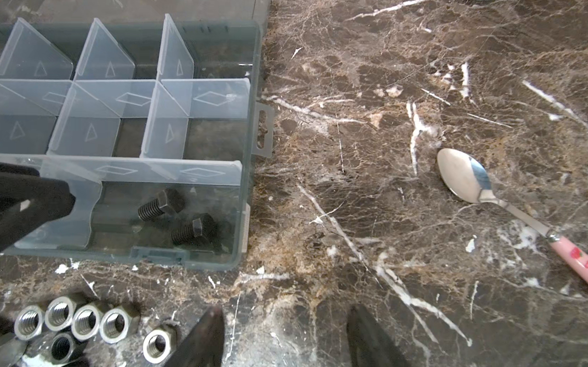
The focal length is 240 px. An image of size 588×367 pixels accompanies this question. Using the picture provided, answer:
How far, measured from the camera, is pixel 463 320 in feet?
0.614

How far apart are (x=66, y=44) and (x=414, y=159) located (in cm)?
36.3

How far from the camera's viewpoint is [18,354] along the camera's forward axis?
0.185 m

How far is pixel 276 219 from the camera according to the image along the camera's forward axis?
0.212m

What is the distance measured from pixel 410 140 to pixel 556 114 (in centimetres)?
13.8

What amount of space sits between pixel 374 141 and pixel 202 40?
0.618 feet

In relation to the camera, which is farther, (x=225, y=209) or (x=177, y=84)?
(x=225, y=209)

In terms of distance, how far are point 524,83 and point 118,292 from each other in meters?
0.416

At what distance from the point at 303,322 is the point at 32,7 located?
0.474 metres

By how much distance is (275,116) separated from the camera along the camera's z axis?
0.786 feet

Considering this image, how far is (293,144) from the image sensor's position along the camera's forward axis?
0.757 feet

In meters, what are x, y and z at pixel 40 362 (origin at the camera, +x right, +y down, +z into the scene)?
(-0.204, 0.135, 0.187)

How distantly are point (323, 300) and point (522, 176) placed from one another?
0.200 metres

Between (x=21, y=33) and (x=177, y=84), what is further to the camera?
(x=21, y=33)

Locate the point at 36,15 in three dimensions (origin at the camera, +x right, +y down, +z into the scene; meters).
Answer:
(-0.325, -0.199, 0.290)

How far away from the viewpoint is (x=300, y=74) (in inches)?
9.93

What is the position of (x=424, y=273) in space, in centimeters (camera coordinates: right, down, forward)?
(10.4, 6.8, 19.7)

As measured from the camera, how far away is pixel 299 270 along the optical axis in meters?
0.200

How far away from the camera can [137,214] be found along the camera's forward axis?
216mm

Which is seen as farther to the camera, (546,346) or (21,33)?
(21,33)

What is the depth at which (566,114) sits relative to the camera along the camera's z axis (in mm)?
230
